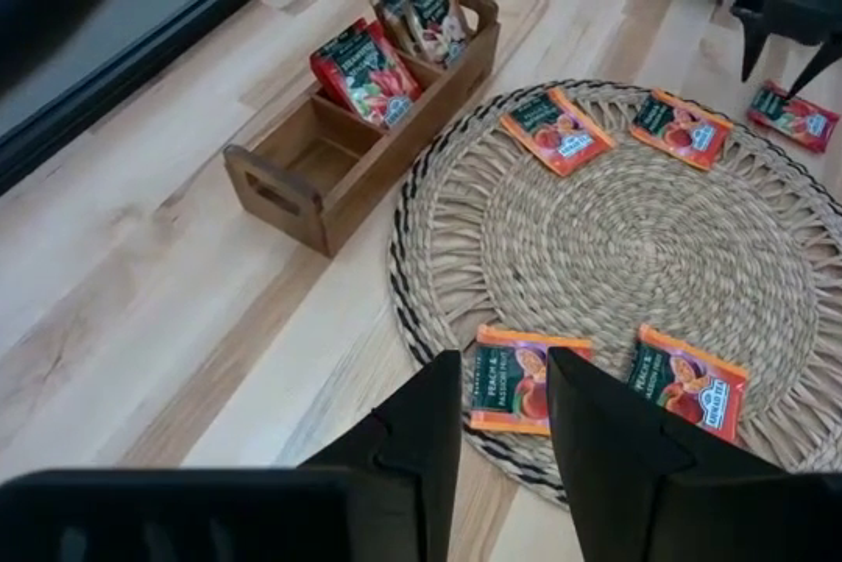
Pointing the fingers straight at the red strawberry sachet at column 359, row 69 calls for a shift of 8 centimeters to the left and 8 centimeters up.
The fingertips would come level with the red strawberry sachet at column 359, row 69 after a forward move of 30 centimeters.
